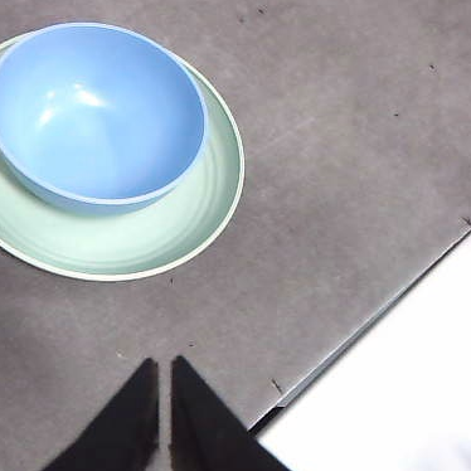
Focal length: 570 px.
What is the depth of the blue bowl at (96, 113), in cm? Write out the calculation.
Real span ≈ 13.7 cm
Edges: (40, 30), (154, 201)
Apparent span = sqrt((154 - 40)^2 + (201 - 30)^2) = 206 px
Distance from the camera = focal length * real span / apparent span = 570 * 13.7 / 206 = 37.9 cm
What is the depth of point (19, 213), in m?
0.371
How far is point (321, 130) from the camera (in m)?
0.461
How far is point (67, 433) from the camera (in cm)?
32.1
